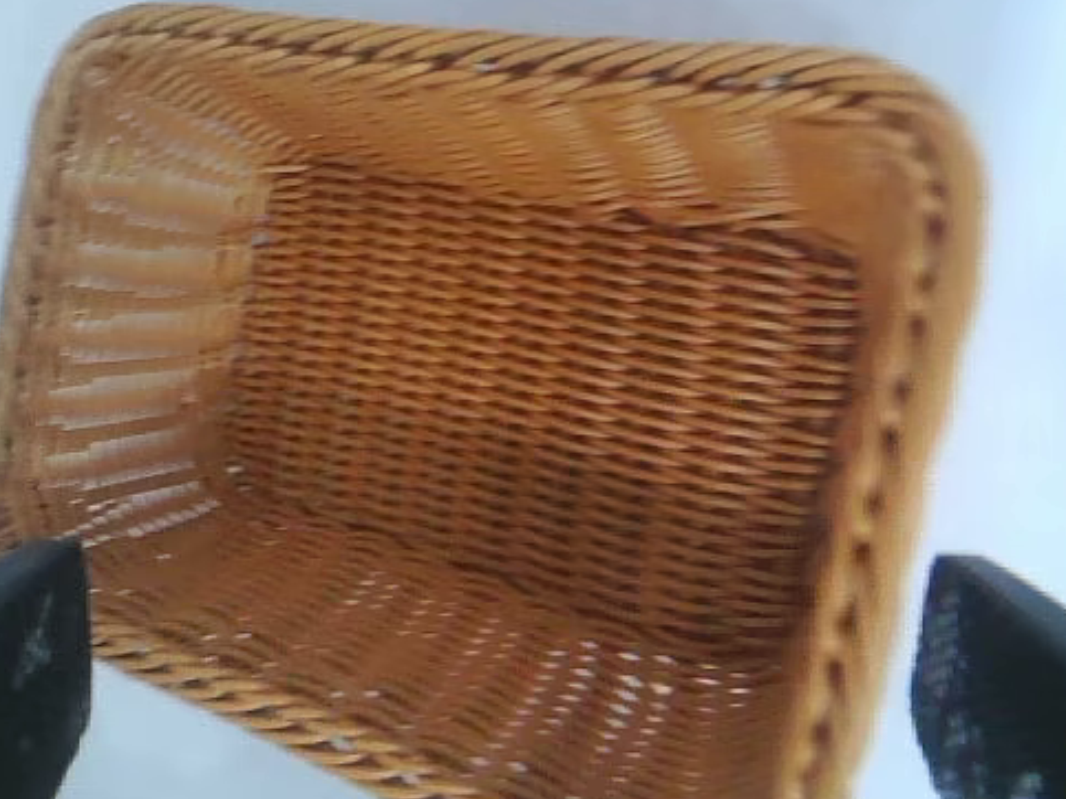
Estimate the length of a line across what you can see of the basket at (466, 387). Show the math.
Actual size ≈ 18.5 cm
Opposite edges: (387, 797), (536, 39)
Apparent size = √((536 − 387)² + (797 − 39)²) = 773 px
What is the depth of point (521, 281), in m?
0.35
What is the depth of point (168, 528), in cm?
38.5
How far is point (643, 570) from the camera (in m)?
0.33
